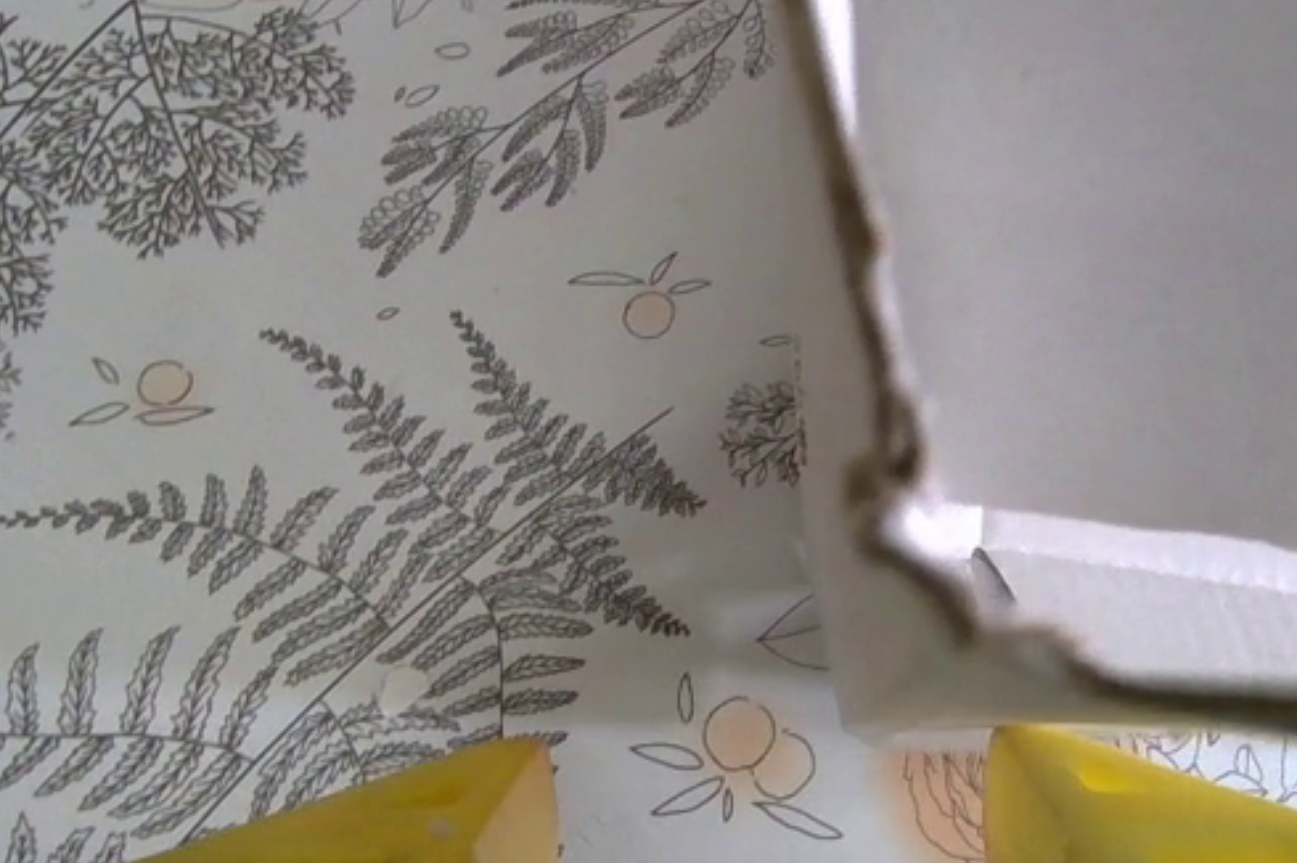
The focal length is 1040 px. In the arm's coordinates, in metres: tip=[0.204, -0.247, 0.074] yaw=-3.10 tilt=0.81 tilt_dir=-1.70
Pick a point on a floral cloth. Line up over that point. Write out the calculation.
Floral cloth: pixel (353, 438)
Where the gripper would land: (702, 783)
Error right in the picture ≈ -0.053 m
Error up in the picture ≈ 0.049 m
Picture right, in the arm's axes = (cos(yaw), sin(yaw)) = (cos(-3.10), sin(-3.10)) = (-0.999, -0.042)
Picture up, in the arm's axes = (-sin(yaw), cos(yaw)) = (0.042, -0.999)
Move = error right × picture right + error up × picture up = -0.053 × (-0.999, -0.042) + 0.049 × (0.042, -0.999) = (0.055, -0.047) m
Target = tip + move = (0.204, -0.247) + (0.055, -0.047) = (0.259, -0.294) m
Distance to move = √(0.055² + (-0.047)²) = 0.072 m
Lined up before the move (within 0.02 m)? 0.072 ≥ 0.02, so no
